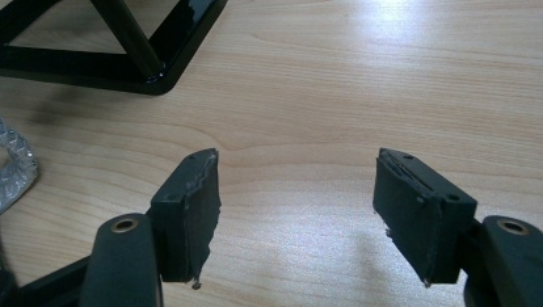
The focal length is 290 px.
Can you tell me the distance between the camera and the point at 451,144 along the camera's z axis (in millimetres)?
158

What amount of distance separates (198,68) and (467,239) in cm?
21.1

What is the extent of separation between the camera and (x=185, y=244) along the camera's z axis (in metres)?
0.068

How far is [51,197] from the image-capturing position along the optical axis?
0.601ft

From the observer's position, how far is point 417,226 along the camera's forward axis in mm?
76

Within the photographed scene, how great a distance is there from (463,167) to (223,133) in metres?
0.141

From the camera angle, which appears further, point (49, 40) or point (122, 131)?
point (49, 40)

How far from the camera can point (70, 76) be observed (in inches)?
9.29

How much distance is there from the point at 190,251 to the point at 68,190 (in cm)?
16.0

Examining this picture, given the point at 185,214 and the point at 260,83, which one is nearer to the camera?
the point at 185,214

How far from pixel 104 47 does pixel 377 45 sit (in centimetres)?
24.2

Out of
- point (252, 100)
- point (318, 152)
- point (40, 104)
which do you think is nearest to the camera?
point (318, 152)

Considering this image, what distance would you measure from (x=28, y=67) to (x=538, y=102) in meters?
0.385

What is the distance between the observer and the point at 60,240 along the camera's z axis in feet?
0.544

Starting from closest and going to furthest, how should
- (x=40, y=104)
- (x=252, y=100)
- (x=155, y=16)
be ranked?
(x=252, y=100)
(x=40, y=104)
(x=155, y=16)

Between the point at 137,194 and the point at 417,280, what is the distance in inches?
6.21

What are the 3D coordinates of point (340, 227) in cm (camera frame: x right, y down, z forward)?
(3.5, 3.8, 14.4)

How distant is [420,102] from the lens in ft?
0.579

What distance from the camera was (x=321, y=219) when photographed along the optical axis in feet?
0.486

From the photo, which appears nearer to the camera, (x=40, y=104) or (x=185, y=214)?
(x=185, y=214)

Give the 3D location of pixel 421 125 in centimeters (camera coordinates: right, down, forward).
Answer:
(8.9, -1.7, 16.8)

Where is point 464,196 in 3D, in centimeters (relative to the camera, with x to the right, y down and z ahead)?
(4.6, 1.0, 6.8)

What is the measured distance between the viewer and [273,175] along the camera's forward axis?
166mm
